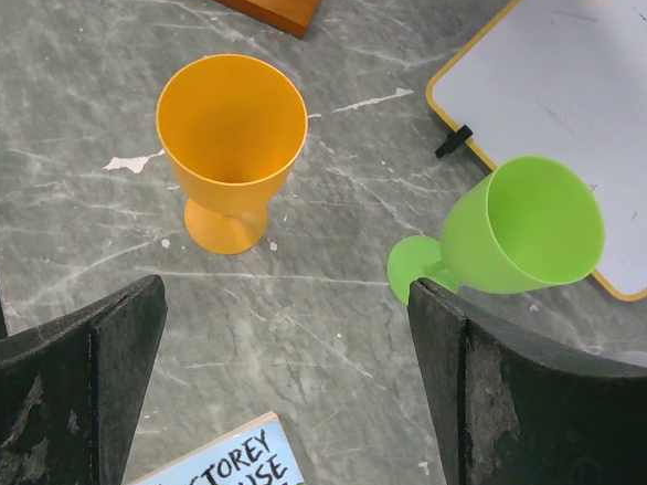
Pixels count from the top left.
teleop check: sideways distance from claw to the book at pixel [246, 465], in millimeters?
That's 39mm to the left.
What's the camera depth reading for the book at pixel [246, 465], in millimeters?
Depth: 319mm.
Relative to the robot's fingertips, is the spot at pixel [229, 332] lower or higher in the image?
In the image, the spot at pixel [229, 332] appears lower than the robot's fingertips.
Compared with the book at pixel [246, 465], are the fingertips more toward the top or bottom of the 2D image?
The fingertips are closer to the top edge than the book at pixel [246, 465].
